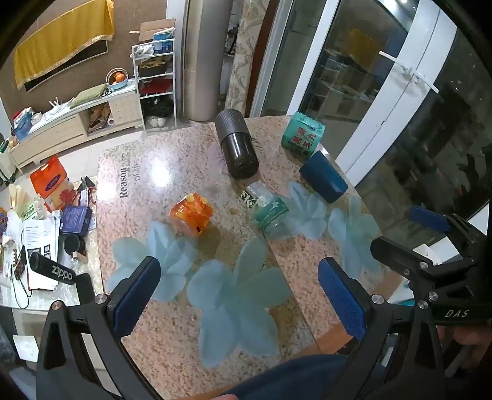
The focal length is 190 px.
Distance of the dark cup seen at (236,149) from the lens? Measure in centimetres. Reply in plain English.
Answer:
Its depth is about 38.5 cm.
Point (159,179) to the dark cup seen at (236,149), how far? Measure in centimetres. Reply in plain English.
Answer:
My estimate is 18.2 cm.
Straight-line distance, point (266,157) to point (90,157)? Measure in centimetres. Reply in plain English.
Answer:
Approximately 167.8 cm.
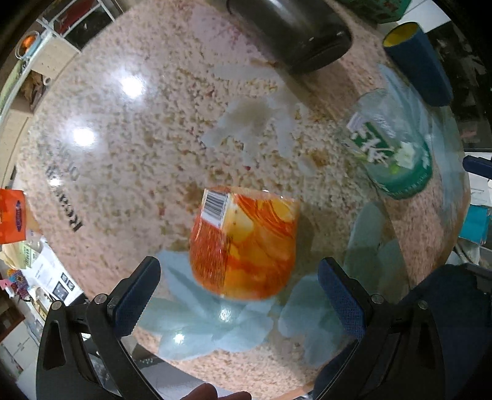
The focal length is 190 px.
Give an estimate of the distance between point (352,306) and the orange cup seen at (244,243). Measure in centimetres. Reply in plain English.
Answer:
~6.1 cm
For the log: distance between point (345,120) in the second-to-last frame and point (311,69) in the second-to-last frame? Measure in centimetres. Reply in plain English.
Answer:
My estimate is 191.2 cm.
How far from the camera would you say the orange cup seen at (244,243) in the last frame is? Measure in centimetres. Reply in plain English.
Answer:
Roughly 8.8 cm.
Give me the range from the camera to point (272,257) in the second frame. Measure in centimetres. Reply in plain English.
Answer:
9.0 cm or so.
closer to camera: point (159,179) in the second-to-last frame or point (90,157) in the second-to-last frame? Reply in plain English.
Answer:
The closer one is point (159,179) in the second-to-last frame.
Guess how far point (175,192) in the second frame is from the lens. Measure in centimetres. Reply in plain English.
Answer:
The camera is 14.3 cm from point (175,192) in the second frame.
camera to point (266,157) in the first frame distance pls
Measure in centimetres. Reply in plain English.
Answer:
Close to 47.8 cm.
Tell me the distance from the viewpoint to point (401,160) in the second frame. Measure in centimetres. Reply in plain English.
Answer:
It's 9.4 cm away.
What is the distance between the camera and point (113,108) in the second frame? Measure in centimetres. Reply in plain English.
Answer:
That's 12.6 cm.
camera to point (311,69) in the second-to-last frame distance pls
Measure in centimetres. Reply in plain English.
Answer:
83.0 cm.
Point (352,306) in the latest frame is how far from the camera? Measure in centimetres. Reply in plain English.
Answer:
Its depth is about 6.5 cm.
